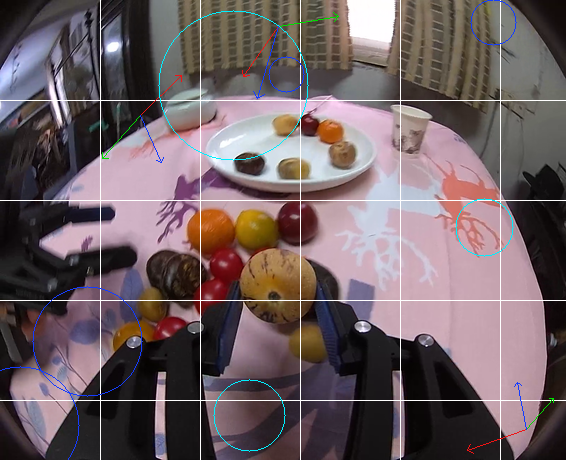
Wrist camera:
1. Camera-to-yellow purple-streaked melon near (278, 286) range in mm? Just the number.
102
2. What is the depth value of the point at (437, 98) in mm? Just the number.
646
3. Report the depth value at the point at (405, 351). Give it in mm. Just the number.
65
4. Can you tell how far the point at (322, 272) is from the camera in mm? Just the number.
161
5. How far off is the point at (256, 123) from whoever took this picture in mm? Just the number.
379
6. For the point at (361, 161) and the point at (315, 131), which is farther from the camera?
point at (315, 131)
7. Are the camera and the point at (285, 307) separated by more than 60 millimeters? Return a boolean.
true
